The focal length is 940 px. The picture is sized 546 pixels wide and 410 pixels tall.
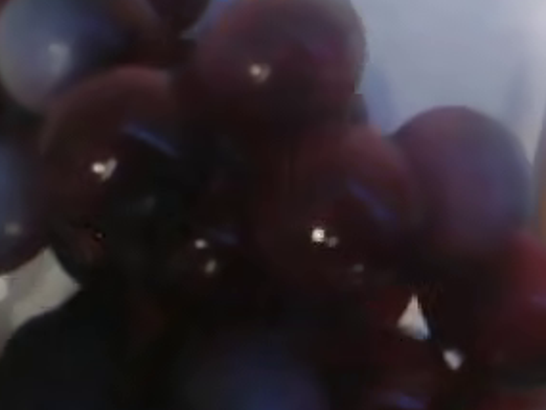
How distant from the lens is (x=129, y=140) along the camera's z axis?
99 mm

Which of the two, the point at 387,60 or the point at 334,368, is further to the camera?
the point at 387,60

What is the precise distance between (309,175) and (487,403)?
4.0cm

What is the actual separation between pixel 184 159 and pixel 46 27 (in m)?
0.023

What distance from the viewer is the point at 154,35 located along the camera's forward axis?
4.46 inches

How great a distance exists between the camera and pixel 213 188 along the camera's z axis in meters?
0.103

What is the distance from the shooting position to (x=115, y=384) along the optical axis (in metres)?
0.111

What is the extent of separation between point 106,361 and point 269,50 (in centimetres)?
3.8

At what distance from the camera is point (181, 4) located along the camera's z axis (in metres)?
0.123

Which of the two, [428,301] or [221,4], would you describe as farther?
[221,4]

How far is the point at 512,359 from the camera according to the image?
0.110 meters

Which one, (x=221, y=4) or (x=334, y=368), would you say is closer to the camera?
(x=334, y=368)

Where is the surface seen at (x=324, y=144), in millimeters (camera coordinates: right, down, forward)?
(6, -6, 101)

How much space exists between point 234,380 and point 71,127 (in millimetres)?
32

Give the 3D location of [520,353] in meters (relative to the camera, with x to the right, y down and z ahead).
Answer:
(0.028, 0.017, 0.109)

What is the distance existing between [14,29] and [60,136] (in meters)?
0.016

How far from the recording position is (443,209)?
0.108m

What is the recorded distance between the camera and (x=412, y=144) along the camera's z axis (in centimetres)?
11.2

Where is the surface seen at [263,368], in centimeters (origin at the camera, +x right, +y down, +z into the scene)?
(-0.1, 1.7, 10.4)

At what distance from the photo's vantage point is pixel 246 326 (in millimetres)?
107
